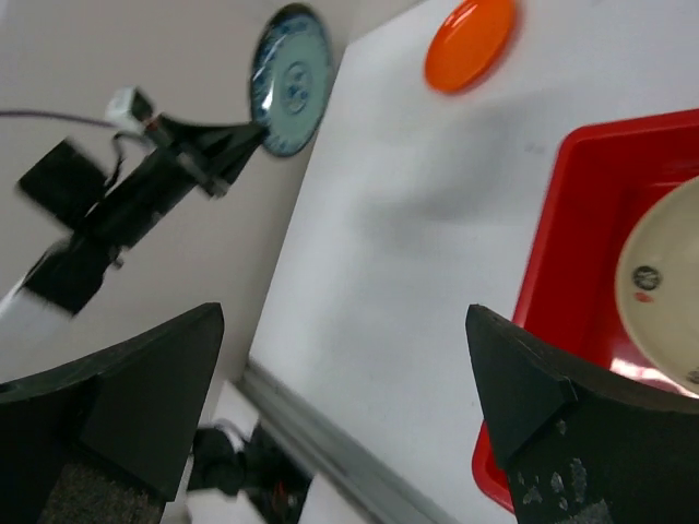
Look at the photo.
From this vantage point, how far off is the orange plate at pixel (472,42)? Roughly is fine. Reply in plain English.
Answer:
Relative to the camera, the orange plate at pixel (472,42) sits at a depth of 58 centimetres.
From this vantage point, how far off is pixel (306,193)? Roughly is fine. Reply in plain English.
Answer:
Relative to the camera, pixel (306,193) sits at a depth of 88 centimetres.
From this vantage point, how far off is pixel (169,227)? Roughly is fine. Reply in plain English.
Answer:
Relative to the camera, pixel (169,227) sits at a depth of 82 centimetres.
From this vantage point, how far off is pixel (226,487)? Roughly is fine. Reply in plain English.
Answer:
Relative to the camera, pixel (226,487) sits at a depth of 59 centimetres.
